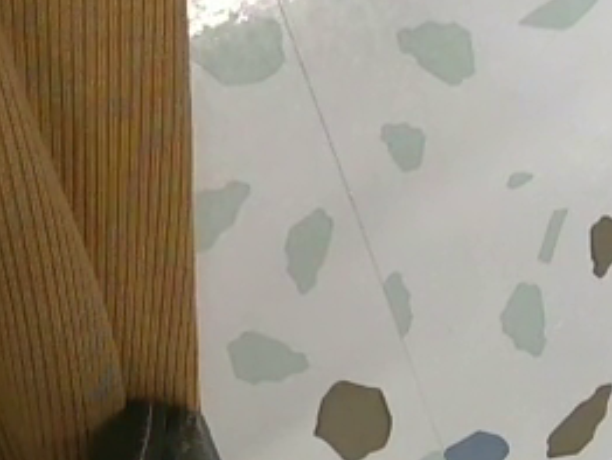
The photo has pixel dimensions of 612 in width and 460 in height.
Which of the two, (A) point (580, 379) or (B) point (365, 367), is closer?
(B) point (365, 367)

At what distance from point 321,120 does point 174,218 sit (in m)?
0.030

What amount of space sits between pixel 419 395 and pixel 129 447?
0.238 ft

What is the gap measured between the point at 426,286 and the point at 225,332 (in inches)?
1.54

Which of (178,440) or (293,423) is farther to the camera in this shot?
(293,423)

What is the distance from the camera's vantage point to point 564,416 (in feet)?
0.638

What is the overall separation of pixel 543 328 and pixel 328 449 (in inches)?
1.95

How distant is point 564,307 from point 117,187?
9.6 centimetres

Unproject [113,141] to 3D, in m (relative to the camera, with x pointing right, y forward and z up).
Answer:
(-0.028, 0.129, 0.013)

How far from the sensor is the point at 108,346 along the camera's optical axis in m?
0.134

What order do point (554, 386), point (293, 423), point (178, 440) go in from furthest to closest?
point (554, 386)
point (293, 423)
point (178, 440)

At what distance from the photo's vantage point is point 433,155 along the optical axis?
15.9 cm

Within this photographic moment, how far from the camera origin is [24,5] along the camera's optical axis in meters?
0.121

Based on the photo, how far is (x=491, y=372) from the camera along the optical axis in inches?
7.13

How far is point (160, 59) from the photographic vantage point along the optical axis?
0.419 feet

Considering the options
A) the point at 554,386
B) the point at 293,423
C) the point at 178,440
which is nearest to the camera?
the point at 178,440

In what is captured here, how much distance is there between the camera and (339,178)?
152mm

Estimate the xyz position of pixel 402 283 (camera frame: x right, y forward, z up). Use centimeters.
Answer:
(1.7, 16.5, -1.0)

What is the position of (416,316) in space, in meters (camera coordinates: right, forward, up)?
(0.020, 0.169, -0.016)

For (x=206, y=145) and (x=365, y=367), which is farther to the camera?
(x=365, y=367)

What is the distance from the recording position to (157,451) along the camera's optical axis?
117 mm

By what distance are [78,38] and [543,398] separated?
0.120 m

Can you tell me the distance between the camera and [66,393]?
0.130 metres
